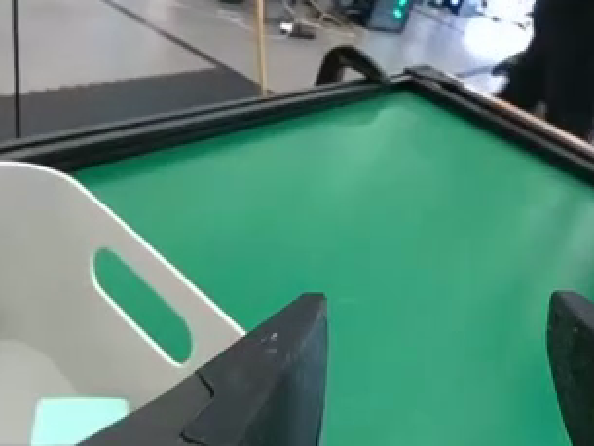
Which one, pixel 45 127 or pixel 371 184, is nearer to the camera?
pixel 371 184

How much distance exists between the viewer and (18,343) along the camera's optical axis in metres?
0.270

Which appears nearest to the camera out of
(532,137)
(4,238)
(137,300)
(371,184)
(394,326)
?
(4,238)

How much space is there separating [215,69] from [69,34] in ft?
2.099

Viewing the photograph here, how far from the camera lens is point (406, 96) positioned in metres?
0.736

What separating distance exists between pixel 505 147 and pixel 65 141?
0.470 m

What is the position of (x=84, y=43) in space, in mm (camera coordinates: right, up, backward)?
(-913, 782, -2868)

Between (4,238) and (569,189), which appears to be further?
(569,189)

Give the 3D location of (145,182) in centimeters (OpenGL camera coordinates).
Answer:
(-9.6, 2.6, -41.9)

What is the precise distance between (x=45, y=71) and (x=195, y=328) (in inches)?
101.36

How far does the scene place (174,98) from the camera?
2638 millimetres

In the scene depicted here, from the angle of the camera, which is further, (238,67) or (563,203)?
(238,67)

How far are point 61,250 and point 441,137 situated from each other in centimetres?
48.3

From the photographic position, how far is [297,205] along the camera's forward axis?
0.446m

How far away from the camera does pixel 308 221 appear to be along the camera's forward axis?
431 millimetres

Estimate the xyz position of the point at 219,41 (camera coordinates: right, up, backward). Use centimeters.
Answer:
(-40.2, 96.4, -342.1)

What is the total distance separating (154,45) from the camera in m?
3.098

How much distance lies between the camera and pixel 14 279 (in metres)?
0.255

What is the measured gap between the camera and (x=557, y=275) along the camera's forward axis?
0.462m

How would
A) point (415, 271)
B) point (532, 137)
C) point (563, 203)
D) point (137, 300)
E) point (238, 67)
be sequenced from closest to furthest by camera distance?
1. point (137, 300)
2. point (415, 271)
3. point (563, 203)
4. point (532, 137)
5. point (238, 67)

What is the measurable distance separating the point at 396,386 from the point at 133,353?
14.1 cm

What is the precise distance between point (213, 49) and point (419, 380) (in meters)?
3.153

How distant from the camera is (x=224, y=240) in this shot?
386 mm
